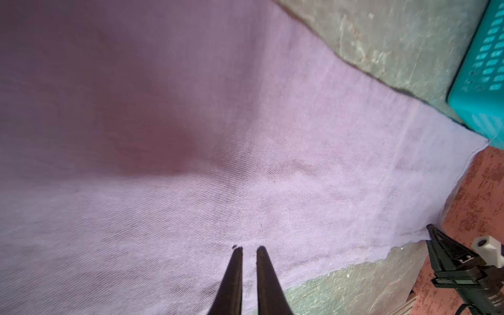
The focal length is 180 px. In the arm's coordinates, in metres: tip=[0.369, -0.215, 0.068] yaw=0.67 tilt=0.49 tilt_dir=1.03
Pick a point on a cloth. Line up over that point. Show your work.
Cloth: at (195, 135)
Where the gripper would land: (216, 204)
Gap right in the image ≈ -0.013 m
Gap up in the image ≈ 0.053 m
Image right, in the arm's axes = (cos(yaw), sin(yaw)) = (cos(0.67), sin(0.67)) = (0.784, 0.621)
Image up, in the arm's axes = (-sin(yaw), cos(yaw)) = (-0.621, 0.784)
Move = gap right × image right + gap up × image up = -0.013 × (0.784, 0.621) + 0.053 × (-0.621, 0.784) = (-0.043, 0.033) m
New position = tip + move = (0.369, -0.215) + (-0.043, 0.033) = (0.326, -0.182) m
Length of the move = √((-0.043)² + 0.033²) = 0.054 m
Already lined up (within 0.02 m)? 0.054 ≥ 0.02, so no
